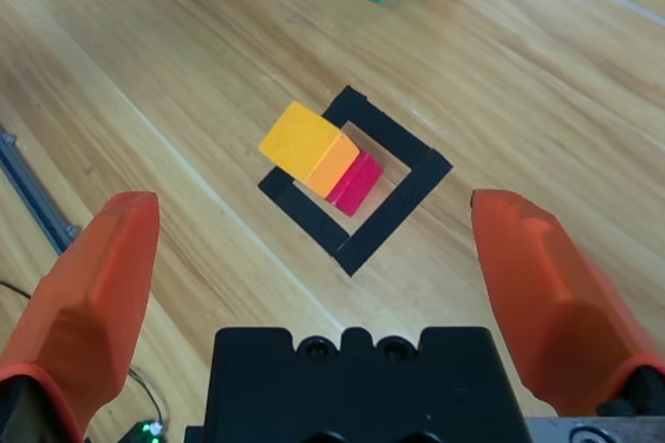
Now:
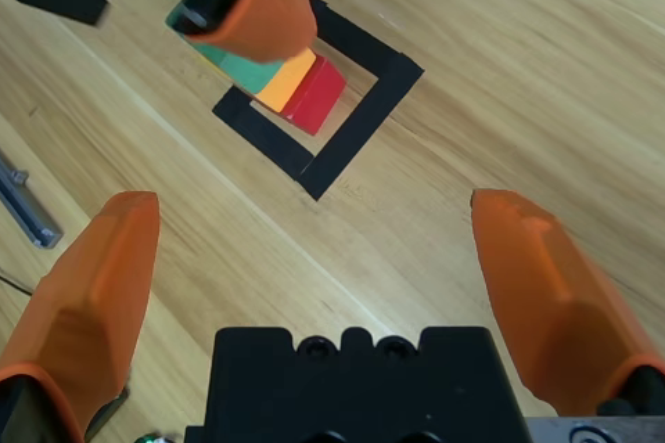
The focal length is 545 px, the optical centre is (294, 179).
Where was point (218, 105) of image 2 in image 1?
[263, 181]
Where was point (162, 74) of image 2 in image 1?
[213, 147]
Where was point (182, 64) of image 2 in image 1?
[231, 140]
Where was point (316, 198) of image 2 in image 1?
[350, 274]
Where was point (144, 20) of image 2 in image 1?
[198, 96]
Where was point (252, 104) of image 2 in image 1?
[295, 183]
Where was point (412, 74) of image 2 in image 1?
[441, 168]
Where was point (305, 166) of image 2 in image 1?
[341, 244]
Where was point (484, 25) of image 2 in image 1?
[508, 130]
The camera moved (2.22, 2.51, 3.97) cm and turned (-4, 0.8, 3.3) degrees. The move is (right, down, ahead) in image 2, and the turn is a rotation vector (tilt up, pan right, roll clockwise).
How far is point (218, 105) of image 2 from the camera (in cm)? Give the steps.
In image 1: (263, 181)
Lens distortion: small
Corrected for the turn = (263, 181) rotated by (4, -0.8, -3.3) degrees = (254, 145)
Disparity in y = 145 - 105 = 40 px
Pixels from centre = 145 - 179 = -34 px
Depth = (focal length * move down - pixels from centre * move ahead) / disparity = (545 * 2.51 - (-34) * 3.97) / 40 = (1367.95 - (-134.98)) / 40 = 1502.93 / 40 = 37.6 cm
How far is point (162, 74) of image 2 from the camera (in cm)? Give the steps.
In image 1: (213, 147)
Lens distortion: small
Corrected for the turn = (213, 147) rotated by (4, -0.8, -3.3) degrees = (202, 114)
Disparity in x = 202 - 162 = 40 px
Pixels from centre = 202 - 294 = -92 px
Depth = (focal length * move right - pixels from centre * move ahead) / disparity = (545 * 2.22 - (-92) * 3.97) / 40 = (1209.9 - (-365.24)) / 40 = 1575.14 / 40 = 39.4 cm
